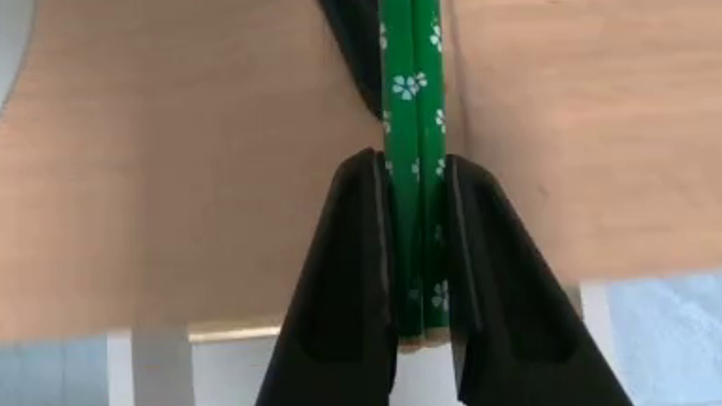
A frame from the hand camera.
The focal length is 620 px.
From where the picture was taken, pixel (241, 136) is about one hundred eighty-three millimetres away.
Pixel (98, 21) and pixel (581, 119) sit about one hundred fifty millimetres from each other.
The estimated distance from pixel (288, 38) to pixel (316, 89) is nineteen millimetres.
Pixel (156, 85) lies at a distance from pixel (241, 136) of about thirty-one millimetres.
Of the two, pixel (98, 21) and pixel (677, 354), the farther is pixel (677, 354).
